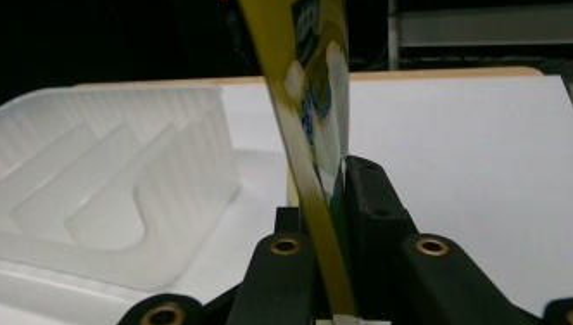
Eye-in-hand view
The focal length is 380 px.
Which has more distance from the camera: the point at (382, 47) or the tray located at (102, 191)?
The point at (382, 47) sits farther back.
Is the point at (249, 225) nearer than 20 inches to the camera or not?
Yes
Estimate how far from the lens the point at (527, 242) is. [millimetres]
231 millimetres, roughly.
